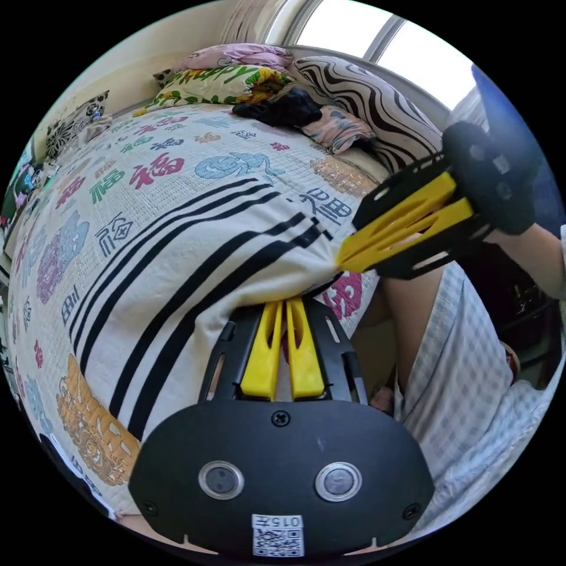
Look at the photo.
Input: Need depth of the spot at (x=264, y=388) from the camera. I need it in cm.
Output: 6.1 cm
Input: Need depth of the spot at (x=341, y=354) from the camera. I need it in cm.
Output: 7.4 cm
Input: What depth would a depth sensor at the camera report for the spot at (x=188, y=173) (cm)?
Output: 24.6 cm
